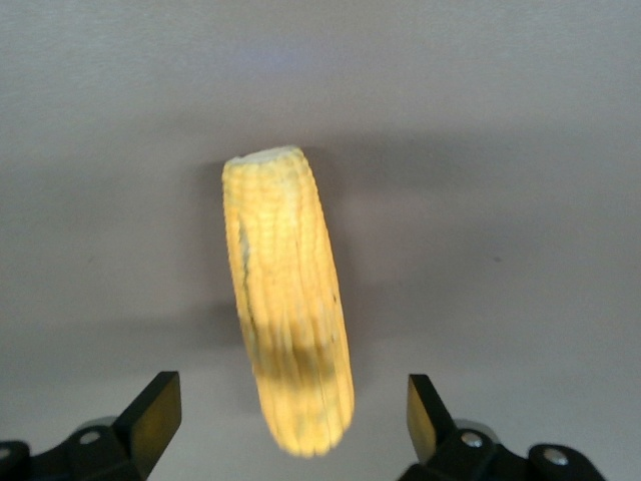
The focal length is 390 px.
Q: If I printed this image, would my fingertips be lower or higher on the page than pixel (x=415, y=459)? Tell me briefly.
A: In the image, the fingertips appear higher than pixel (x=415, y=459).
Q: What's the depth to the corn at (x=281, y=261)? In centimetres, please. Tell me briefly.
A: It's 16.4 centimetres away.
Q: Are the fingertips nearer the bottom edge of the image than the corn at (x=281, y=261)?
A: Yes.
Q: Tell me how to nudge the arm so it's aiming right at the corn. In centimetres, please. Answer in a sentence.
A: 0.6 centimetres to the left and 5.1 centimetres up should do it.
